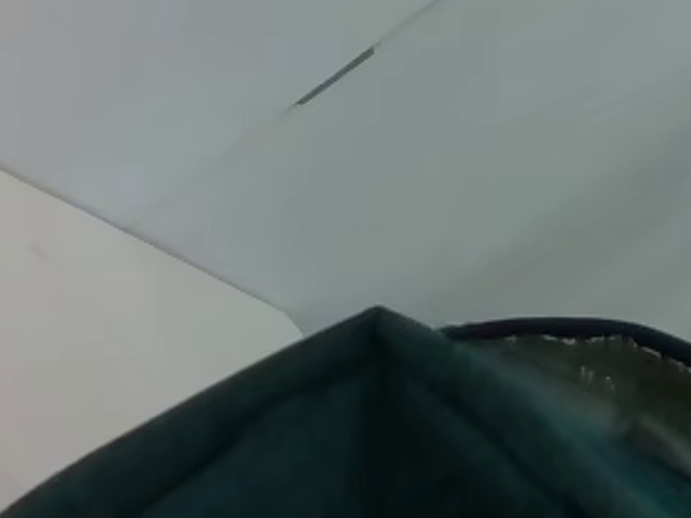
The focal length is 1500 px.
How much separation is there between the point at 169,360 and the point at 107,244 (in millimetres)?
65

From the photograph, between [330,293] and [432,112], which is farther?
[330,293]

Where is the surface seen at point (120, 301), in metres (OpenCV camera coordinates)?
(-0.098, 0.018, 0.670)

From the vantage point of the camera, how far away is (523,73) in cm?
80.1

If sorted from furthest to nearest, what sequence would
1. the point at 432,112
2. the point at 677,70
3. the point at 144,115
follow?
the point at 677,70
the point at 432,112
the point at 144,115

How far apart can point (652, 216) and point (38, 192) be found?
0.58 metres

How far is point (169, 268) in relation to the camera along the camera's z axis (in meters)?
0.76

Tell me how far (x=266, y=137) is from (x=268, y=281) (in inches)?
6.34

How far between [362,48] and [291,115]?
0.159 ft

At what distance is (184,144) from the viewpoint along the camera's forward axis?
0.69m

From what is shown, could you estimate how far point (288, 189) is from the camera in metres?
0.78

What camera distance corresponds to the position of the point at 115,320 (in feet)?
2.12

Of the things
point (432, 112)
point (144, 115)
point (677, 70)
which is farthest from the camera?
point (677, 70)

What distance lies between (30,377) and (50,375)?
17 millimetres

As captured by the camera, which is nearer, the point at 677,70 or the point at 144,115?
the point at 144,115

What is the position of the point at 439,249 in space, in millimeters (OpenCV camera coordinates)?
(59, -6, 953)

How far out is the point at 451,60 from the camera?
29.43 inches

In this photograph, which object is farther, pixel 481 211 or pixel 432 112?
pixel 481 211

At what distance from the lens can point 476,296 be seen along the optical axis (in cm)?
106.7

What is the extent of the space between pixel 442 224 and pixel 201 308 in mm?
204

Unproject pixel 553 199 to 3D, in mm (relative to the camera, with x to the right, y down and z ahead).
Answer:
(136, -39, 982)

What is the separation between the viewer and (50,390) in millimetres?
544

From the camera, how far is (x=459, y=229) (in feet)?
3.09
